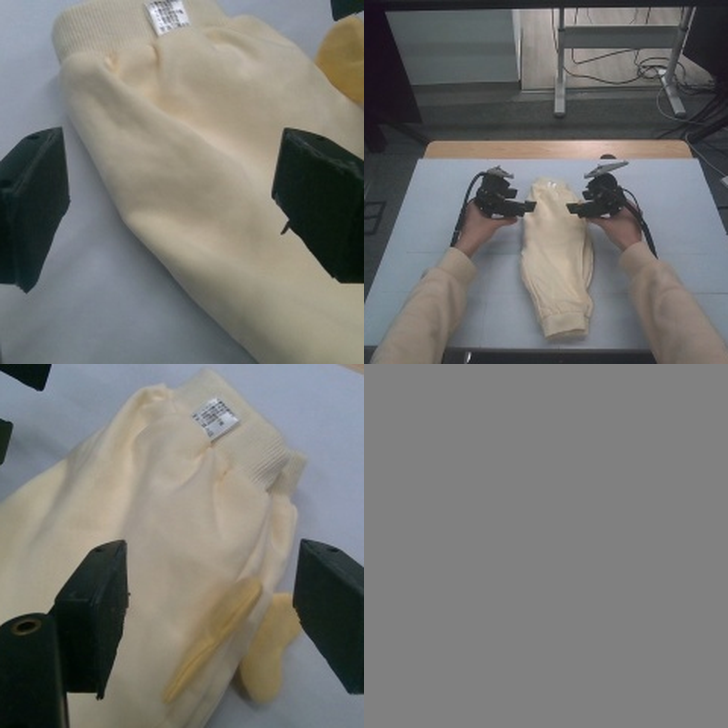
> checking depth order, the spot at (44, 135) or the spot at (137, 63) nearer the camera?
spot at (44, 135)
> Guess how far the white label near (162, 17) is from the lens. Answer in centimetres. Round it. Just the number.
15
> Please compute the straight-line distance between the spot at (172, 322) and the white label near (162, 17). Answer in centimetres. Round it. Just the number.
13
